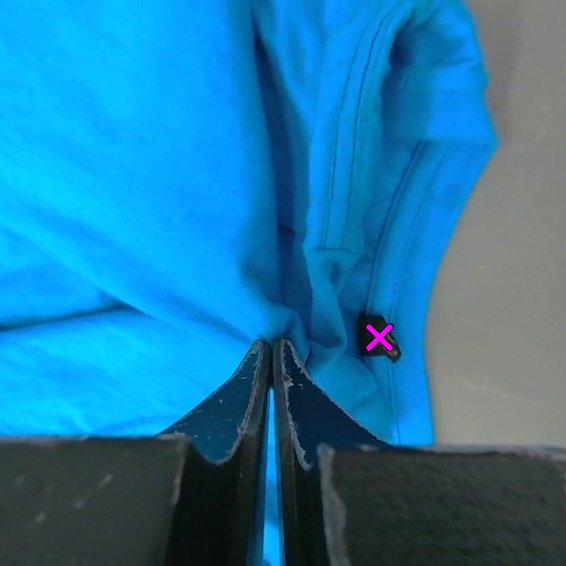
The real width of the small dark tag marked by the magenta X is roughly 1.3 centimeters.
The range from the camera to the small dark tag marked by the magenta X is 17.1 centimeters.
